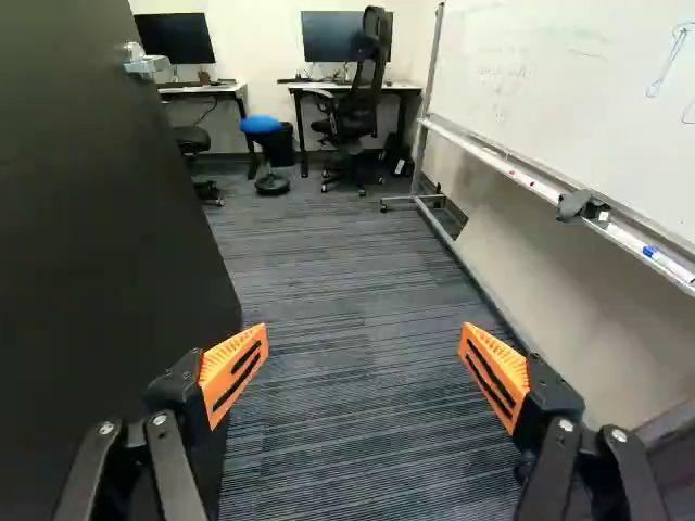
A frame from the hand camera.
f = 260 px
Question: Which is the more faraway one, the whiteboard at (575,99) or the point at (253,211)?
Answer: The point at (253,211) is the farther one.

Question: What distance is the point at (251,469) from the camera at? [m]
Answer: 0.807 m from the camera.

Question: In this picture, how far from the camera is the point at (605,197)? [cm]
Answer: Approximately 68.8 cm.

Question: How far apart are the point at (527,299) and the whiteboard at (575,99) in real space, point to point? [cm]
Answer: Looks like 75.6 cm.

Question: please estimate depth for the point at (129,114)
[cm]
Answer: It's 55.5 cm away.

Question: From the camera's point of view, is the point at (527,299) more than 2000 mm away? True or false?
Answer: false

